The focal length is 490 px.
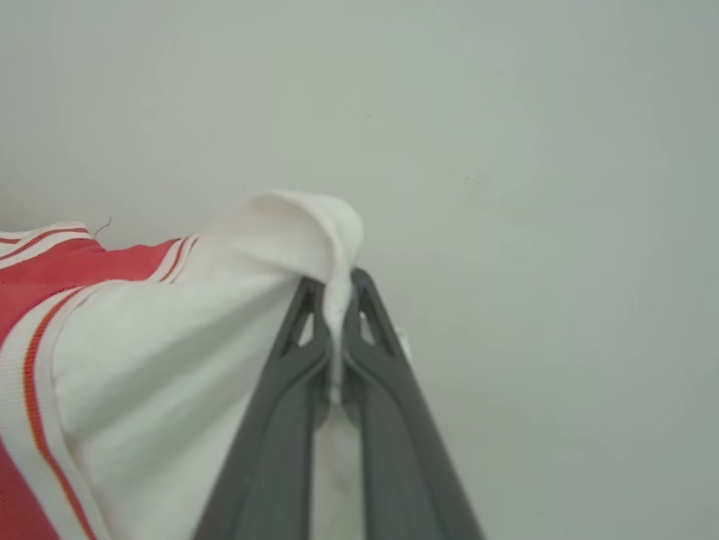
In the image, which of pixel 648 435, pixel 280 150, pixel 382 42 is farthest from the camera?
pixel 648 435

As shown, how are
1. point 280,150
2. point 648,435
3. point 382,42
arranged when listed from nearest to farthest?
point 382,42, point 280,150, point 648,435

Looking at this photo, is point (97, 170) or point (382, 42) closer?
point (382, 42)

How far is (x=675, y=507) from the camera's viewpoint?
0.331 meters

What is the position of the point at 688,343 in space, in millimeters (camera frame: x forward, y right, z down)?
(288, 191, 42)

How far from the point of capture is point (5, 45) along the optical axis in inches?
10.01

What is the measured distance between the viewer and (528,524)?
34.2 cm

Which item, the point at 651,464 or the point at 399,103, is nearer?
the point at 399,103

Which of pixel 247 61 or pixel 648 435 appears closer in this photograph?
pixel 247 61

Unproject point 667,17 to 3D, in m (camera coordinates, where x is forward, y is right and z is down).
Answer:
(0.230, 0.147, -0.121)

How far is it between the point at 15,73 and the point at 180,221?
0.127m

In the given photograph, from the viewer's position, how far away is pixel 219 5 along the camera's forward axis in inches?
9.45

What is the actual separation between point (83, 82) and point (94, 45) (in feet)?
0.071

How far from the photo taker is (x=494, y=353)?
0.298 metres

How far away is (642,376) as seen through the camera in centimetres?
29.7

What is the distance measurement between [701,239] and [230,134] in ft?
0.863

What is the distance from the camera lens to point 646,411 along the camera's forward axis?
30.6 centimetres

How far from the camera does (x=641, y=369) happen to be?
296 mm

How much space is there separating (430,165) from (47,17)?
0.227 metres

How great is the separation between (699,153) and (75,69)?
339 mm

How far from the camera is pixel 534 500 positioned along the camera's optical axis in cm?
33.5

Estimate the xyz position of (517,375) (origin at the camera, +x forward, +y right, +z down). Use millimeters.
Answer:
(301, 96, 64)

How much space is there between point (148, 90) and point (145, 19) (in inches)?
1.44
